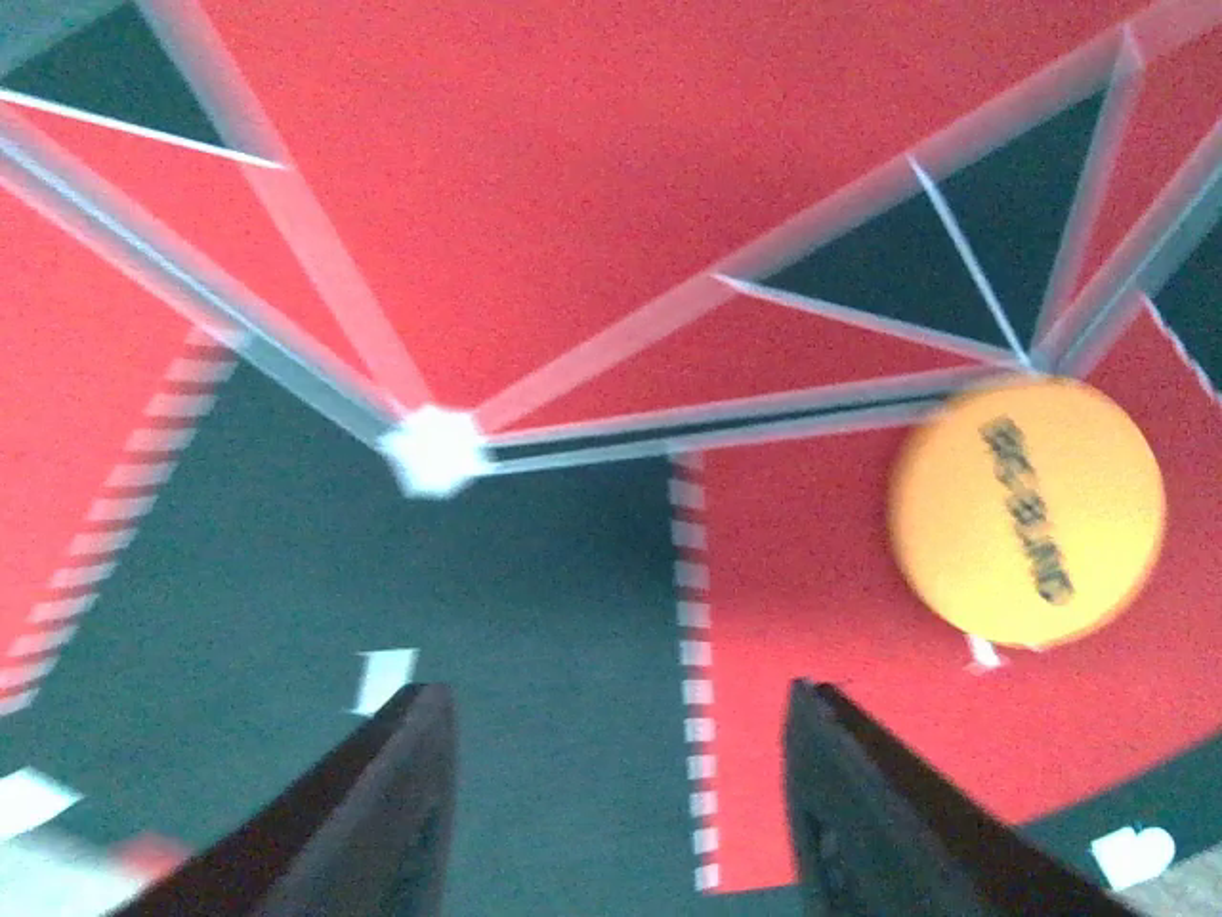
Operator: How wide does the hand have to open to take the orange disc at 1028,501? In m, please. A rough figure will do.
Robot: 0.05 m.
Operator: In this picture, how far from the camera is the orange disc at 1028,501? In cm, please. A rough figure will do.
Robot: 13 cm.
